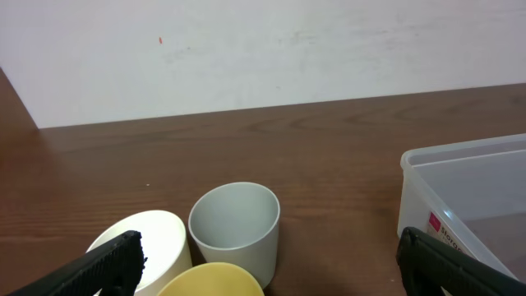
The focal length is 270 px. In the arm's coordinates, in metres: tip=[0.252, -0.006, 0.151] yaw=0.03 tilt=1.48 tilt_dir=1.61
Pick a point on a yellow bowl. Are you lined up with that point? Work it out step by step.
Yellow bowl: pixel (218, 279)
Going straight down, the gripper lands: below the image
Gap right in the image ≈ -0.038 m
Gap up in the image ≈ 0.045 m
Image right, in the arm's axes = (cos(yaw), sin(yaw)) = (cos(0.03), sin(0.03)) = (1.000, 0.030)
Image up, in the arm's axes = (-sin(yaw), cos(yaw)) = (-0.030, 1.000)
Move = gap right * image right + gap up * image up = -0.038 * (1.000, 0.030) + 0.045 * (-0.030, 1.000) = (-0.039, 0.044) m
New position = tip + move = (0.252, -0.006) + (-0.039, 0.044) = (0.213, 0.038) m
Length of the move = sqrt((-0.039)^2 + 0.044^2) = 0.059 m
Lined up (within 0.02 m)? 0.059 >= 0.02, so no
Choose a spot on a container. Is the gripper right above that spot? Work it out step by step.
Container: pixel (463, 204)
Going straight down, the gripper lands: below the image
Gap right in the image ≈ 0.198 m
Gap up in the image ≈ 0.143 m
Image right, in the arm's axes = (cos(yaw), sin(yaw)) = (cos(0.03), sin(0.03)) = (1.000, 0.030)
Image up, in the arm's axes = (-sin(yaw), cos(yaw)) = (-0.030, 1.000)
Move = gap right * image right + gap up * image up = 0.198 * (1.000, 0.030) + 0.143 * (-0.030, 1.000) = (0.194, 0.149) m
New position = tip + move = (0.252, -0.006) + (0.194, 0.149) = (0.446, 0.143) m
Length of the move = sqrt(0.194^2 + 0.149^2) = 0.245 m
Lined up (within 0.02 m)? 0.245 >= 0.02, so no
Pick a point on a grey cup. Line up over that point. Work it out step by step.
Grey cup: pixel (234, 214)
Going straight down, the gripper lands: below the image
Gap right in the image ≈ -0.038 m
Gap up in the image ≈ 0.129 m
Image right, in the arm's axes = (cos(yaw), sin(yaw)) = (cos(0.03), sin(0.03)) = (1.000, 0.030)
Image up, in the arm's axes = (-sin(yaw), cos(yaw)) = (-0.030, 1.000)
Move = gap right * image right + gap up * image up = -0.038 * (1.000, 0.030) + 0.129 * (-0.030, 1.000) = (-0.042, 0.128) m
New position = tip + move = (0.252, -0.006) + (-0.042, 0.128) = (0.210, 0.122) m
Length of the move = sqrt((-0.042)^2 + 0.128^2) = 0.135 m
Lined up before the move (within 0.02 m)? 0.135 >= 0.02, so no
